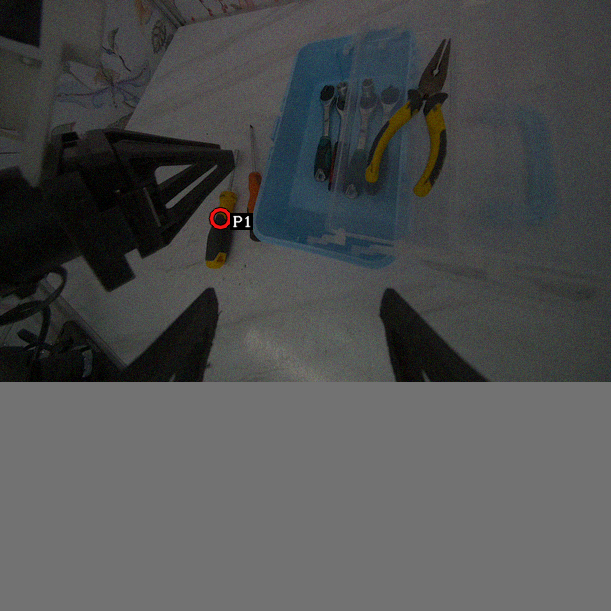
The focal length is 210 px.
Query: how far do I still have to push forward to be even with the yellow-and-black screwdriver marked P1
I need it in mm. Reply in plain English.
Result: The along-axis distance from the fingertips to the yellow-and-black screwdriver marked P1 works out to 206mm.
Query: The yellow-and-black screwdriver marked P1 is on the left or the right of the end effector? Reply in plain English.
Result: The yellow-and-black screwdriver marked P1 lies to the gripper's left.
